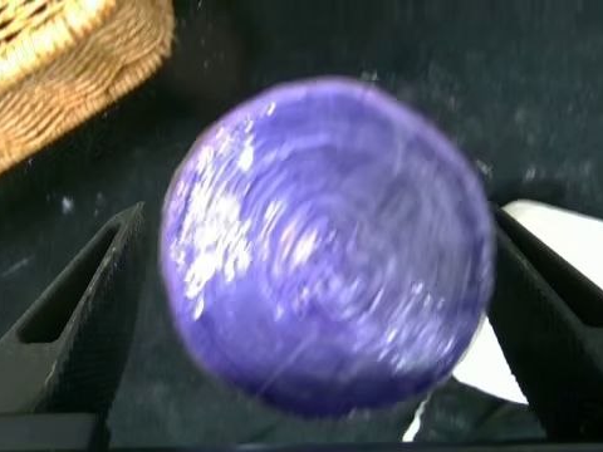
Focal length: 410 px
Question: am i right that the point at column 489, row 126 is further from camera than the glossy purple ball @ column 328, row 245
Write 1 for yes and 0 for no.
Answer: 1

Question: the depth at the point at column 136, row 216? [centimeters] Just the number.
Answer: 10.4

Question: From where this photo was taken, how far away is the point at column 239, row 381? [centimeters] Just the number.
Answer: 7.4

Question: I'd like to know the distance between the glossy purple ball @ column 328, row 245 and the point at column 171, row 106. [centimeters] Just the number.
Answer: 13.1

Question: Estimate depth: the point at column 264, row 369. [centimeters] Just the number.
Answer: 7.3

